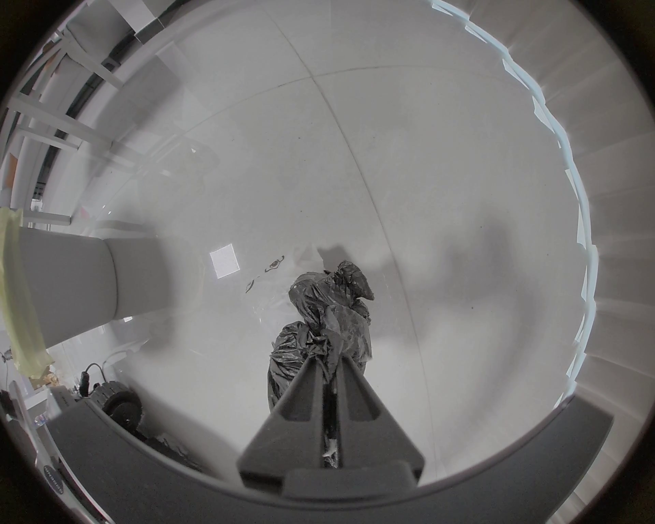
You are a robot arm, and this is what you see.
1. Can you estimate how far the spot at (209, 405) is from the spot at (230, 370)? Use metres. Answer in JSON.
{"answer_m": 0.106}
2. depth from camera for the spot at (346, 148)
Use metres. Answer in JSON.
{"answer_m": 0.195}
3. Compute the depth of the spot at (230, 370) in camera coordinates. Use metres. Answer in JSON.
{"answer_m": 0.209}
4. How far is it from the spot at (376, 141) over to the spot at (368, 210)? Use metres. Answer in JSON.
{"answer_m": 0.095}
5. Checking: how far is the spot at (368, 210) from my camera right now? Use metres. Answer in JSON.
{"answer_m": 0.198}
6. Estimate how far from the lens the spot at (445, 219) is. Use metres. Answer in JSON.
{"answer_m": 0.198}
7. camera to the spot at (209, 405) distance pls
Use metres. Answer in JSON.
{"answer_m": 0.213}
